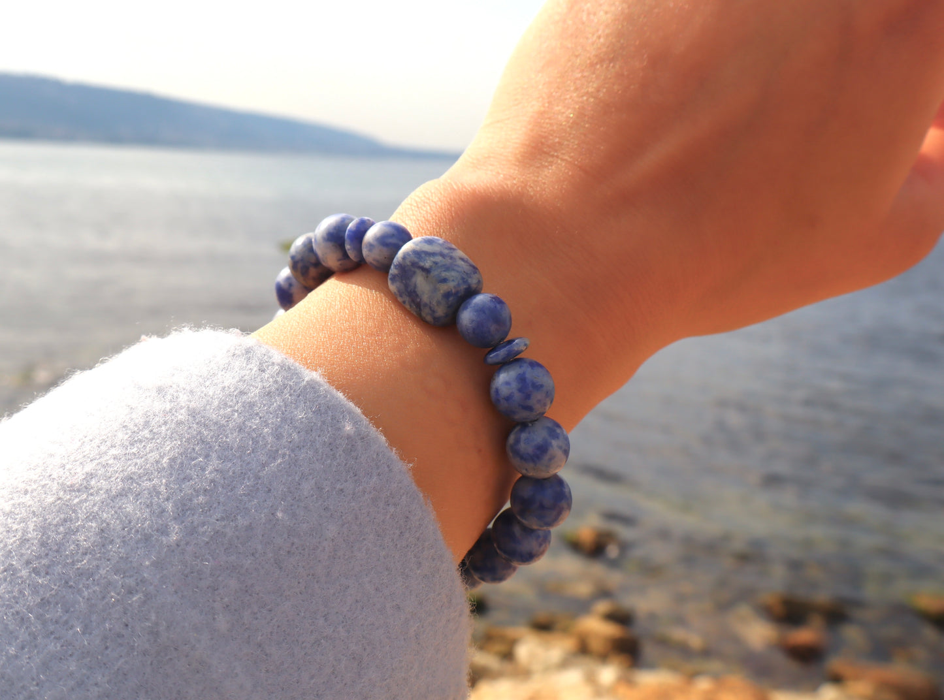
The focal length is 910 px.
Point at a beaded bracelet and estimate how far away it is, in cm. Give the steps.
Location: (483, 328)
Endpoints: (347, 214), (556, 525)
Size in pixels = √((556 - 347)² + (525 - 214)²) = 375 px
Real size ≈ 6.2 cm
Distance from the camera = focal length × real size / size in pixels = 910 × 6.2 / 375 = 15.0 cm
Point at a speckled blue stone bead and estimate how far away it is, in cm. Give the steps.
Location: (433, 278)
Endpoints: (396, 256), (467, 298)
Size in pixels = √((467 - 396)² + (298 - 256)²) = 82 px
Real size ≈ 1.3 cm
Distance from the camera = focal length × real size / size in pixels = 910 × 1.3 / 82 = 14.4 cm
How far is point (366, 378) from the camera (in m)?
0.135
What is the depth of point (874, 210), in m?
0.186
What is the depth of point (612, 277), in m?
0.162
